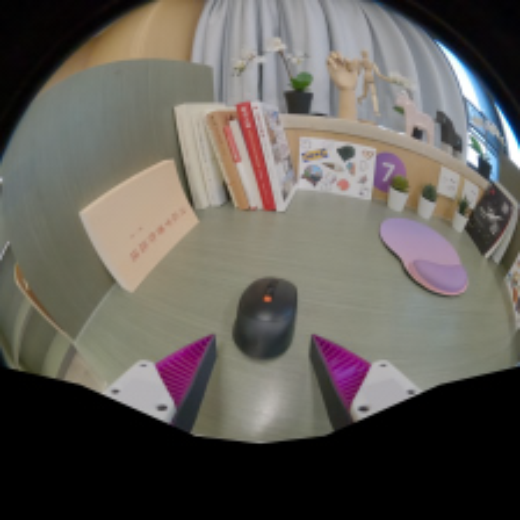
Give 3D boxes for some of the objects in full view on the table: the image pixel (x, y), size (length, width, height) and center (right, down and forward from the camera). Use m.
- black computer mouse: [265, 319]; [0.094, 0.060, 0.039]; [0.008, 0.061, 0.216] m

